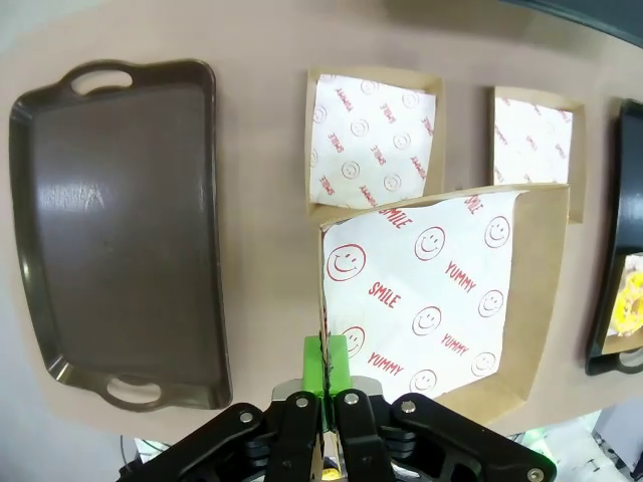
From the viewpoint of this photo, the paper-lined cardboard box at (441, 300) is 179 mm away.
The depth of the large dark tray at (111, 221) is 365 mm.
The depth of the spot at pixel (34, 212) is 359 mm.
